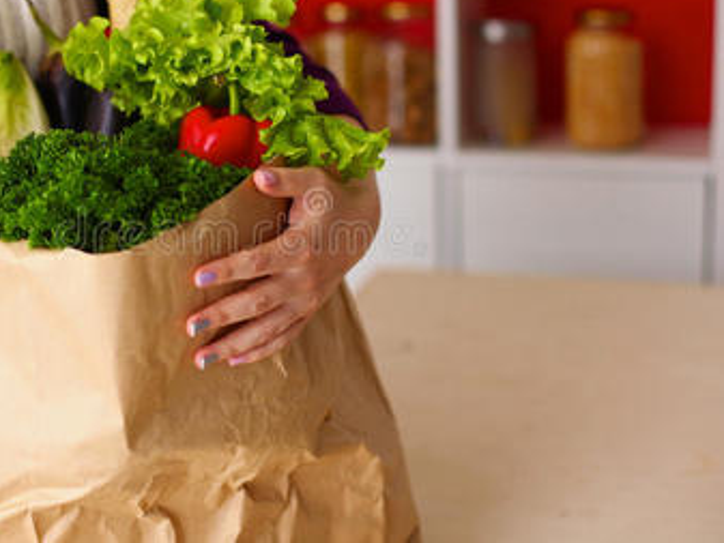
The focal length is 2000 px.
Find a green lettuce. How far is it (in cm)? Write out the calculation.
Pixel: (222, 71)
Opposite edges: (80, 24), (385, 136)
Size in the image = √((385 − 80)² + (136 − 24)²) = 325 px
Real size ≈ 21.6 cm
Depth = focal length × real size ÷ size in the image = 2000 × 21.6 ÷ 325 = 132.9 cm
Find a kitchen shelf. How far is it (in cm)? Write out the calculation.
Pixel: (617, 162)
Opposite edges: (458, 157), (710, 153)
Size in the image = √((710 − 458)² + (157 − 153)²) = 252 px
Real size ≈ 33.5 cm
Depth = focal length × real size ÷ size in the image = 2000 × 33.5 ÷ 252 = 265.9 cm
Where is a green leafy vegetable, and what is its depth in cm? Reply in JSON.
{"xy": [80, 189], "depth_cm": 119.6}
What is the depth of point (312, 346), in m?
1.34
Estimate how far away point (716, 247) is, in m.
2.61
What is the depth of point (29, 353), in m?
1.22
